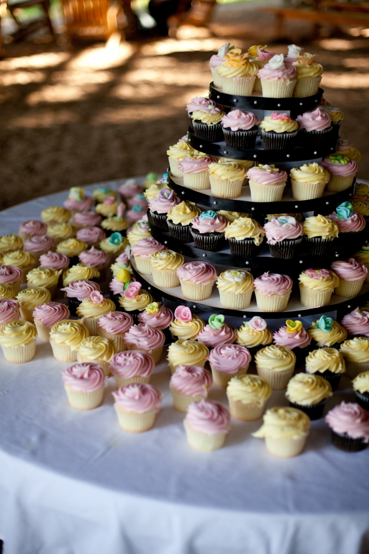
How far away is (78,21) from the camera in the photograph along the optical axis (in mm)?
10969

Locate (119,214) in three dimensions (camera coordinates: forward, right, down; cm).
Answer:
(361, -42, -41)

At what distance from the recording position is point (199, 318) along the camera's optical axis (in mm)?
2412

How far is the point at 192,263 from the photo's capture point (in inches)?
95.0

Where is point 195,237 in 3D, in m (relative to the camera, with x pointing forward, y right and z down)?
(2.42, 0.05, -0.17)

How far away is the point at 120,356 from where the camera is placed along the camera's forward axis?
2191 mm

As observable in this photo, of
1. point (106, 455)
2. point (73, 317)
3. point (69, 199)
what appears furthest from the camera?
point (69, 199)

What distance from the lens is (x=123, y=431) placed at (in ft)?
6.58

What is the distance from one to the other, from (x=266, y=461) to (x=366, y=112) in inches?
294

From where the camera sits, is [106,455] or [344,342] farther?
[344,342]

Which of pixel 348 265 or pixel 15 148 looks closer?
pixel 348 265

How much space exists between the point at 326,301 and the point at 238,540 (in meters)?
1.05

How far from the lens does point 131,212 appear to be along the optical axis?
12.1 ft

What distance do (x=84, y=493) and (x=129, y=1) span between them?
11.7m

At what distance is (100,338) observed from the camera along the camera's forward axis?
230cm

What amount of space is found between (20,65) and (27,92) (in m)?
1.53

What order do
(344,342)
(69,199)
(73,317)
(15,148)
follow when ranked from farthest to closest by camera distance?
(15,148) > (69,199) > (73,317) > (344,342)

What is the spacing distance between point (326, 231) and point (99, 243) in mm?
1542

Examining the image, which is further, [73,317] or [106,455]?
[73,317]

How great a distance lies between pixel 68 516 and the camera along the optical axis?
181cm

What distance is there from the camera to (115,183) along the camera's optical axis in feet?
14.3

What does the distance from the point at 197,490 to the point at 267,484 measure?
0.22m

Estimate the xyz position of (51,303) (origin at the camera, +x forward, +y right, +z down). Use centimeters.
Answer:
(260, -62, 12)
